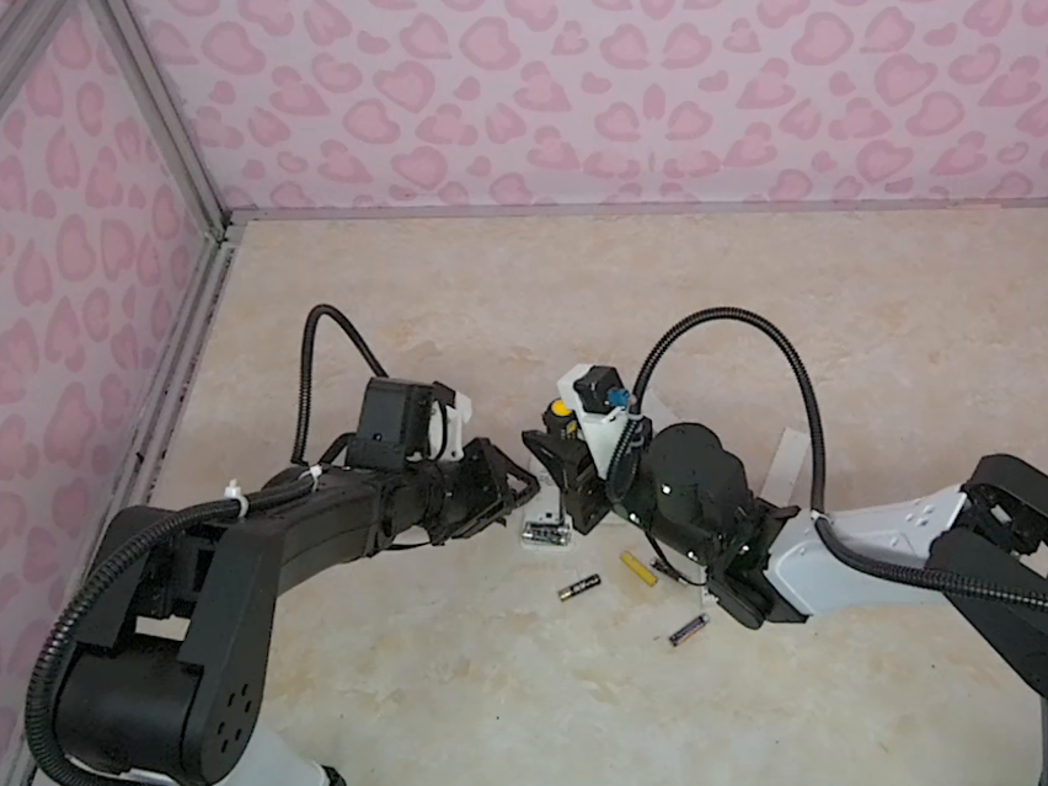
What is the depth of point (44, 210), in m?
0.921
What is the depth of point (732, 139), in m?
1.178
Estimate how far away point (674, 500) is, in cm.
69.6
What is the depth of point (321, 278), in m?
1.172
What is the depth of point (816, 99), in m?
1.133
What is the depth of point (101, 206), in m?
1.019
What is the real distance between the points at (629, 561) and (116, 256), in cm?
67.1
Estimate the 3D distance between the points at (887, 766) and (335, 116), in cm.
92.4
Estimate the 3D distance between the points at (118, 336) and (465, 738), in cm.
59.7
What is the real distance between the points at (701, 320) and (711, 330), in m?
0.012
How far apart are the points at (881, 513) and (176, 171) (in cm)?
96.5
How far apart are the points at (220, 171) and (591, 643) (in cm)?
76.7
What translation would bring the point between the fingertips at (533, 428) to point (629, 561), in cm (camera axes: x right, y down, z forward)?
9.1, 14.2, 6.1
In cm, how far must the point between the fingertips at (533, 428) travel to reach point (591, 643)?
21.3
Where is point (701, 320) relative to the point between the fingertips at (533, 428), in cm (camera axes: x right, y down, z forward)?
14.4, -10.5, -12.2
